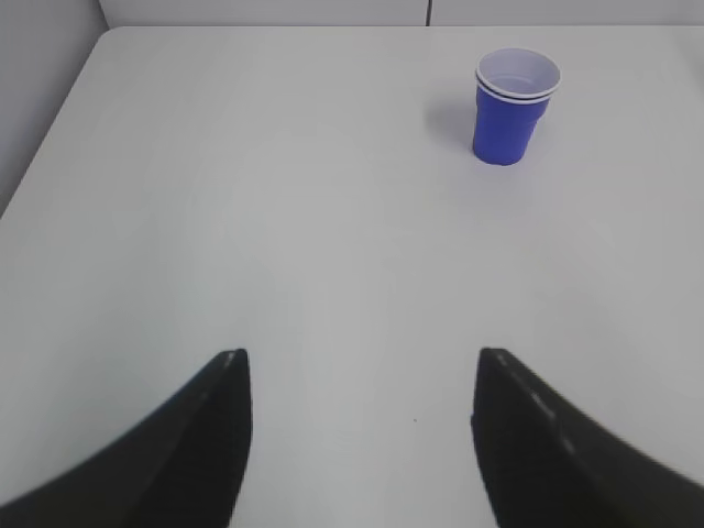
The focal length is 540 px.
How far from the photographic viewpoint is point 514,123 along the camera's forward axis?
472mm

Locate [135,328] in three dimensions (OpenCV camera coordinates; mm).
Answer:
(-160, 61, 404)

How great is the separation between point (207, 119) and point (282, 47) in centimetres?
15.0

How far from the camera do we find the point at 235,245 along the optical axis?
454 mm

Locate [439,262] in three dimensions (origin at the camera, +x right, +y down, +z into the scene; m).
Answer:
(0.072, 0.013, 0.444)

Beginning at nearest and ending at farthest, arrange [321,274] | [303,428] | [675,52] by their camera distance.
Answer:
[303,428] → [321,274] → [675,52]

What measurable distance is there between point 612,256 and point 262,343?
29.2 cm

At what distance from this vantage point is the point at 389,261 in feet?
1.458

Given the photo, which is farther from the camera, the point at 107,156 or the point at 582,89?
the point at 582,89

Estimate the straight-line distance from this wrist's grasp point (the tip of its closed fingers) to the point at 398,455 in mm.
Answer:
250

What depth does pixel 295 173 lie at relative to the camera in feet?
1.673

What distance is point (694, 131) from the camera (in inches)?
21.72

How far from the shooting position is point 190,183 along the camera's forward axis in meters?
0.501

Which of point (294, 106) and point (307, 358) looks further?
point (294, 106)

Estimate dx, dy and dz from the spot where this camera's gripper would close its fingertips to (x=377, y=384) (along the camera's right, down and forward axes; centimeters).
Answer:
(1.6, 6.5, 25.6)

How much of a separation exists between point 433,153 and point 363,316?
19.9cm

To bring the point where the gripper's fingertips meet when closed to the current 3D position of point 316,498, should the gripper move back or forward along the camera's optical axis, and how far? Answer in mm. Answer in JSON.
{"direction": "forward", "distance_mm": 210}

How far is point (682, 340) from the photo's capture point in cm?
40.0

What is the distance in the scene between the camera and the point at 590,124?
55.7cm

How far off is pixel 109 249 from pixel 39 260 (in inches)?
2.15

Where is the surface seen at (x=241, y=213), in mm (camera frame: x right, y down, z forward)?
(-97, -28, 476)

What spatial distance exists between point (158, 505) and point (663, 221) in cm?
50.3

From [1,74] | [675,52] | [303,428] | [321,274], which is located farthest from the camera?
[675,52]

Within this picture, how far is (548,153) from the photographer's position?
53.0 cm

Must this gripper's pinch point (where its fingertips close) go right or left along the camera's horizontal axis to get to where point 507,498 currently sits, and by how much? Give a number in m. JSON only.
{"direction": "right", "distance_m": 0.026}

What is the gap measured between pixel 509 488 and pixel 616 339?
1.134 feet

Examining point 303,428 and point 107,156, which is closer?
point 303,428
